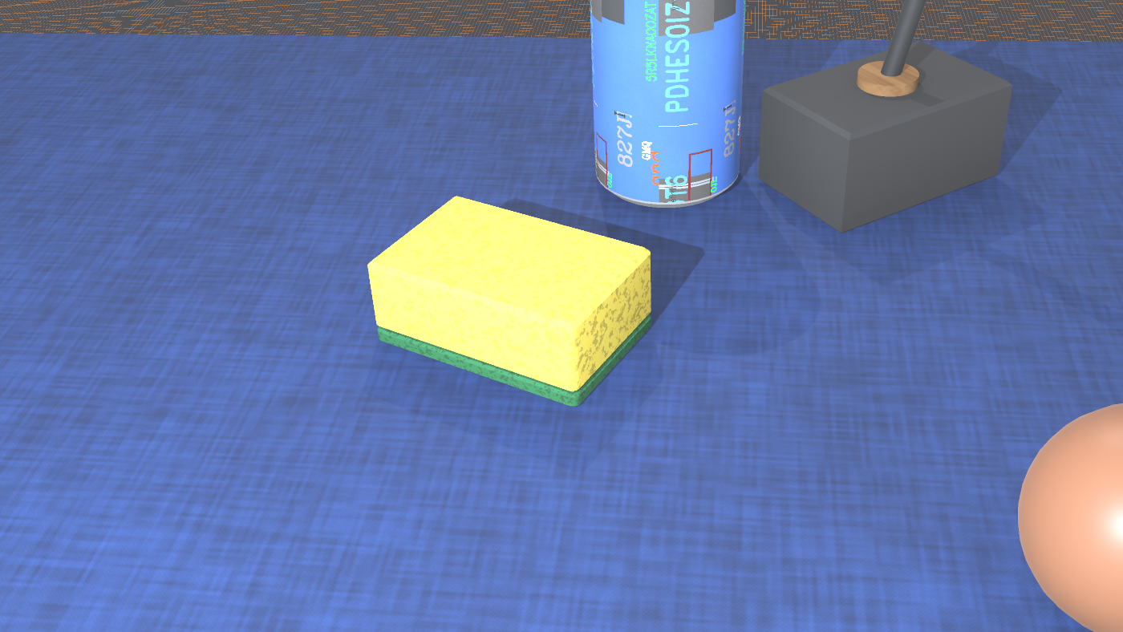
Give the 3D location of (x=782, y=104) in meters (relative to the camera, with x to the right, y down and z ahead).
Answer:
(0.095, -0.091, 0.558)

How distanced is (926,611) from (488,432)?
159 mm

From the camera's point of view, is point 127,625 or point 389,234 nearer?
point 127,625

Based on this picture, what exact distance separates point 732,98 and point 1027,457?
8.10 inches

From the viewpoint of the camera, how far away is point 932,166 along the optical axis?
0.56 metres

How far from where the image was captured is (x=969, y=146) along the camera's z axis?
0.57 metres

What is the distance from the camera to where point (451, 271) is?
476 mm

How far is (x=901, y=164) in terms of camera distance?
0.55 meters

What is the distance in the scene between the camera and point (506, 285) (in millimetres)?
467

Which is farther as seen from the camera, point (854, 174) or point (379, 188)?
point (379, 188)

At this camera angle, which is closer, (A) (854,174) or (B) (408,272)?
(B) (408,272)

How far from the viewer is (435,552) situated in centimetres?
40.9

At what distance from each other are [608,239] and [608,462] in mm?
93

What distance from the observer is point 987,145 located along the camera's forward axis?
1.878ft

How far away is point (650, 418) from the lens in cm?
45.9

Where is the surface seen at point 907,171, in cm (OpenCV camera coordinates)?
(14.8, -6.2, 55.3)

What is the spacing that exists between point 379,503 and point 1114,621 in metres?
0.22

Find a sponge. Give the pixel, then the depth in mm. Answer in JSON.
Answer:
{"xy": [513, 297], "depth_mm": 460}
